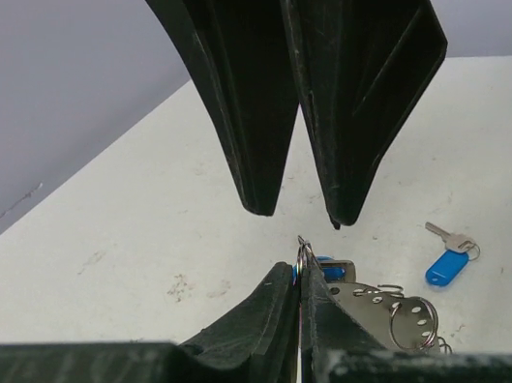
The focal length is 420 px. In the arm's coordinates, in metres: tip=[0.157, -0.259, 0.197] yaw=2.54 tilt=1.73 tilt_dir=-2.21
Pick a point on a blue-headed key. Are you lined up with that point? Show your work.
Blue-headed key: pixel (459, 244)
Going straight down, the gripper lands: below the image
Gap right in the image ≈ 0.100 m
Gap up in the image ≈ 0.179 m
Image right, in the arm's axes = (cos(yaw), sin(yaw)) = (cos(2.54), sin(2.54)) = (-0.824, 0.566)
Image up, in the arm's axes = (-sin(yaw), cos(yaw)) = (-0.566, -0.824)
Move = gap right × image right + gap up × image up = 0.100 × (-0.824, 0.566) + 0.179 × (-0.566, -0.824) = (-0.184, -0.091) m
Goal = tip + move = (0.157, -0.259) + (-0.184, -0.091) = (-0.027, -0.350) m
Length of the move = √((-0.184)² + (-0.091)²) = 0.205 m
Lined up (within 0.02 m)? 0.205 ≥ 0.02, so no
